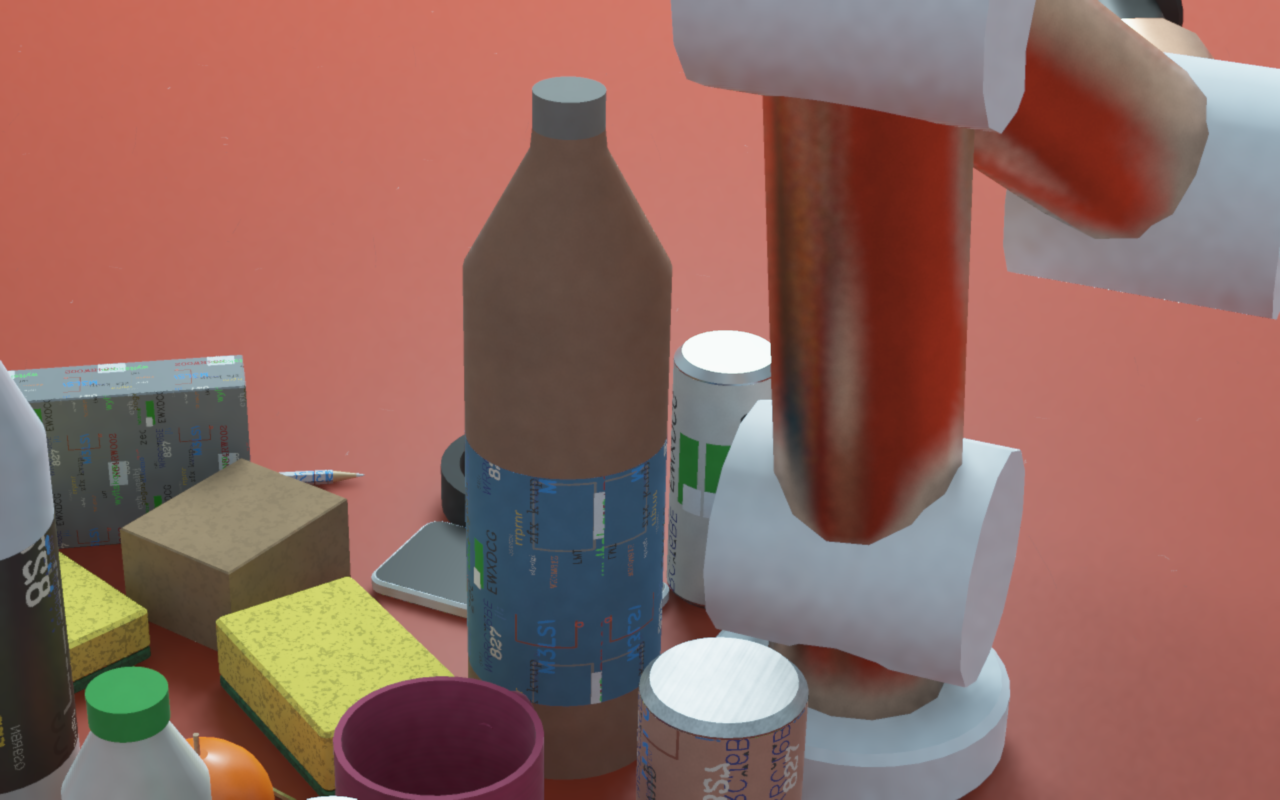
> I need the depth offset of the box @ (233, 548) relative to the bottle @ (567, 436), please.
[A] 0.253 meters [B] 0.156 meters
[B]
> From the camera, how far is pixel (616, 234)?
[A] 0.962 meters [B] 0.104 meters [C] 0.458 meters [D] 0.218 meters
[A]
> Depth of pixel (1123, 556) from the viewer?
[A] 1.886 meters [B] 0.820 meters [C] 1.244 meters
[C]
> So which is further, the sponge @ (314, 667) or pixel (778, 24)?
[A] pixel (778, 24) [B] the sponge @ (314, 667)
[B]
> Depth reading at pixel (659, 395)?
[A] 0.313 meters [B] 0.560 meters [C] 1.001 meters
[C]
